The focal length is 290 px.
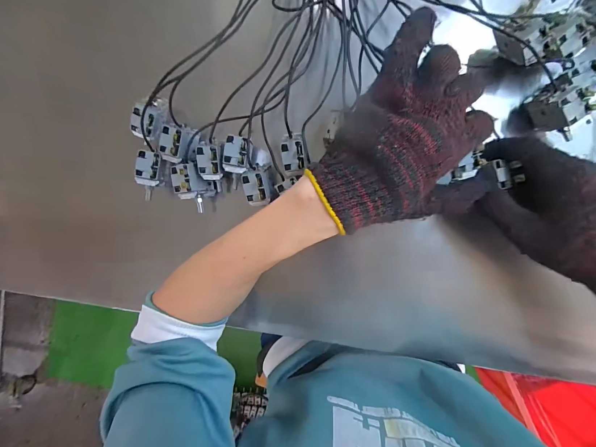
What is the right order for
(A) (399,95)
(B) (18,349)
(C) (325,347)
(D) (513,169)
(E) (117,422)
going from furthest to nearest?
(B) (18,349) > (C) (325,347) > (D) (513,169) > (E) (117,422) > (A) (399,95)

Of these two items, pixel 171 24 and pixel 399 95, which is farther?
pixel 171 24

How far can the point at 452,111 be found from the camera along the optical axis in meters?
0.21

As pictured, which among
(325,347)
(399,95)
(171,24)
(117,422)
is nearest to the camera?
(399,95)

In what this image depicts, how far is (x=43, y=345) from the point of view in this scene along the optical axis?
1.30 m

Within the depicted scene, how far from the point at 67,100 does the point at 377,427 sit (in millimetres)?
1018

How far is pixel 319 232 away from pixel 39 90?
2.805 ft

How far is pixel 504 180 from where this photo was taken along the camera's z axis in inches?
10.69

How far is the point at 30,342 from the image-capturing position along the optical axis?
1272 millimetres

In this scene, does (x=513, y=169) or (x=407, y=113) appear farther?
(x=513, y=169)

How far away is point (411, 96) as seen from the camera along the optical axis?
208 millimetres

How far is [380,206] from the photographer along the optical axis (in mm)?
236

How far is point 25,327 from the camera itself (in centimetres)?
123.0

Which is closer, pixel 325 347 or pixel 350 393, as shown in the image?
pixel 350 393

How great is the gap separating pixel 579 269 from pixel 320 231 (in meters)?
0.21

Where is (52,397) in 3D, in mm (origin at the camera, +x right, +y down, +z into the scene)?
(-1125, 799, 1320)

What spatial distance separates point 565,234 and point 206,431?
0.34 metres

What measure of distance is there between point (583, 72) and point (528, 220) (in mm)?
152

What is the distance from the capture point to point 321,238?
247mm

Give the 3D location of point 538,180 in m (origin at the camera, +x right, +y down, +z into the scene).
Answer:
(0.209, -0.037, 0.250)

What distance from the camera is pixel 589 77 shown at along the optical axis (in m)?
0.26

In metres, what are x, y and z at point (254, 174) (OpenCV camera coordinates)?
(-0.044, -0.050, 0.292)

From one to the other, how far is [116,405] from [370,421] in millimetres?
218
